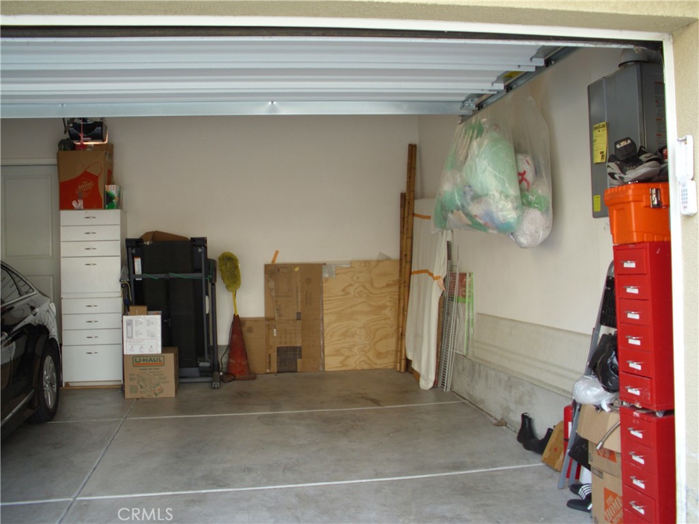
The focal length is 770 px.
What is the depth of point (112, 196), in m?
7.783
